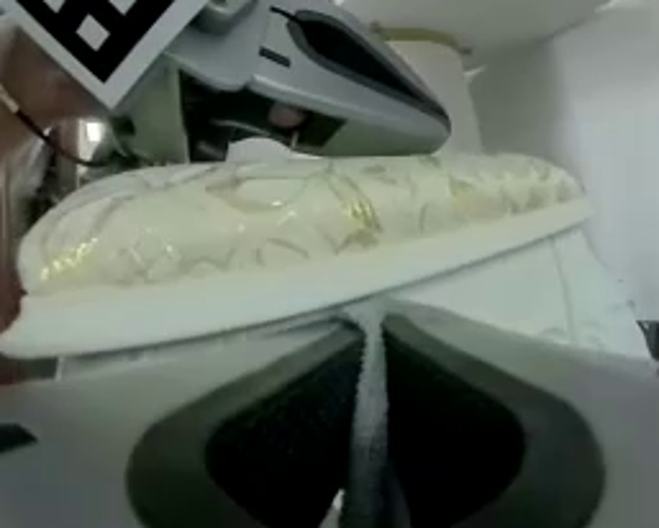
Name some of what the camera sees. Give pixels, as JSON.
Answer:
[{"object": "seat", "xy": [291, 214]}, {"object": "thin grey cloth", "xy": [357, 511]}]

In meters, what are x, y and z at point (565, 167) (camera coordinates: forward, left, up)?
(0.755, -0.527, 0.186)

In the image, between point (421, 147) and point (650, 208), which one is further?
point (650, 208)

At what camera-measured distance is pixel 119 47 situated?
0.093 metres

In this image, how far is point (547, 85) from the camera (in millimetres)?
732

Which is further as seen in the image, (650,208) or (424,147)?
(650,208)

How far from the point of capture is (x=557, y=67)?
0.694 metres

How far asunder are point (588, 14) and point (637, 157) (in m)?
0.320

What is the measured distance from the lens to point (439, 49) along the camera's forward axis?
635 mm

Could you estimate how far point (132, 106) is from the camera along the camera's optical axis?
11.8 centimetres

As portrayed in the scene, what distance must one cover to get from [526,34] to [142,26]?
855 millimetres

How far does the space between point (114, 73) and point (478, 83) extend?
1015mm

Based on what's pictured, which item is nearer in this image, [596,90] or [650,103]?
[650,103]

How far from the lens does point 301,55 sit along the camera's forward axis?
131 millimetres

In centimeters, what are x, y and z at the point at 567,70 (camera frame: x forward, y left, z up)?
(67.5, -53.0, 39.4)

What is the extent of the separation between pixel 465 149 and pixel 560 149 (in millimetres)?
281

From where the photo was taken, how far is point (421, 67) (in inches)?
23.94

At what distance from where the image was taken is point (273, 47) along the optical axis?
0.124 meters
